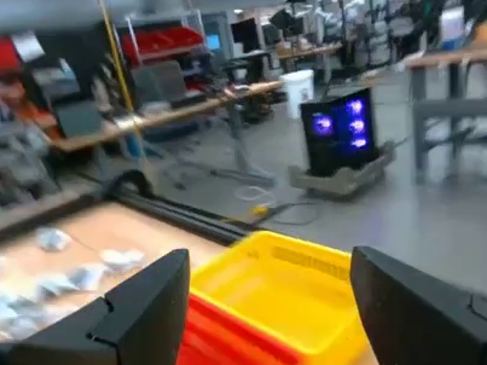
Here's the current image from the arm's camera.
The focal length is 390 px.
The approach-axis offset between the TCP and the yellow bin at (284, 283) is 23.8 cm.
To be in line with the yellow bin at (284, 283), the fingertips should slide 4.3 cm right.
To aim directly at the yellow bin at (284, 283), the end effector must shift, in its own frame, down.
